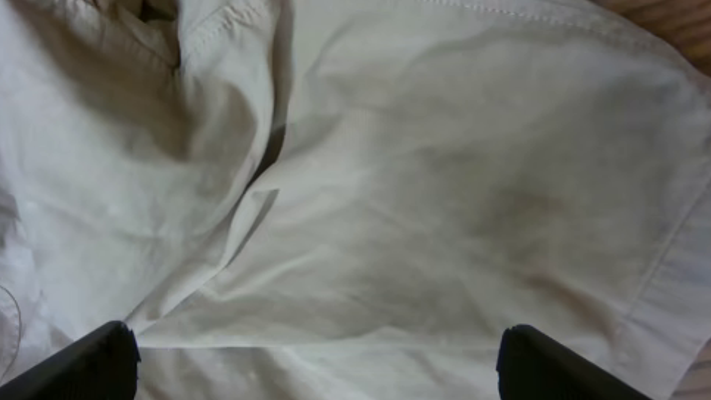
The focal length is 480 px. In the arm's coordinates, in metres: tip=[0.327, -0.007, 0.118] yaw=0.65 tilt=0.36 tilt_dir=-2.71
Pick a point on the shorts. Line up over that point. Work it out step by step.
Shorts: at (440, 206)
Going straight down, the gripper lands at: (402, 189)
Error right in the image ~ 0.014 m
Error up in the image ~ -0.004 m
Image right, in the arm's axes = (cos(yaw), sin(yaw)) = (cos(0.65), sin(0.65)) = (0.796, 0.605)
Image up, in the arm's axes = (-sin(yaw), cos(yaw)) = (-0.605, 0.796)
Move = error right * image right + error up * image up = 0.014 * (0.796, 0.605) + (-0.004) * (-0.605, 0.796) = (0.014, 0.005) m
Goal = tip + move = (0.327, -0.007) + (0.014, 0.005) = (0.341, -0.002) m
Distance to move = sqrt(0.014**2 + 0.005**2) = 0.015 m
Already lined up (within 0.02 m)? 0.015 < 0.02, so yes
